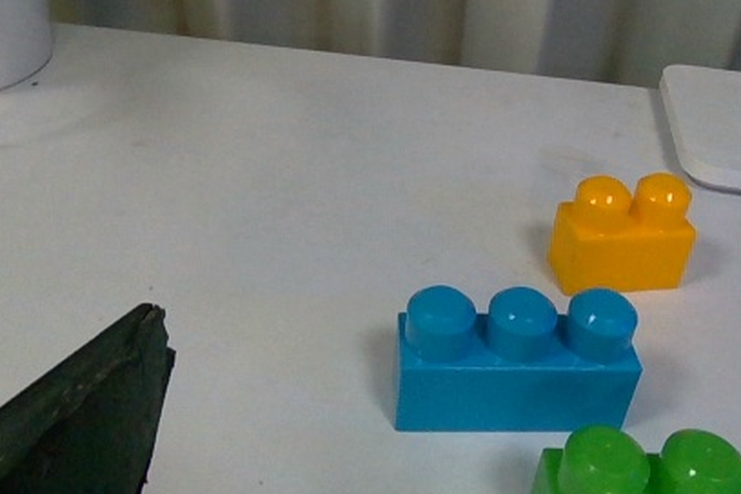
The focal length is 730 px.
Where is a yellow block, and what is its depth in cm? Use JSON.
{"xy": [618, 240], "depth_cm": 35.5}
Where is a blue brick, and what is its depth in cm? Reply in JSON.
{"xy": [522, 367], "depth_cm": 27.9}
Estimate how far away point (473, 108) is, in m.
0.547
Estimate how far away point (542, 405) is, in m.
0.291
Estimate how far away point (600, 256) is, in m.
0.360
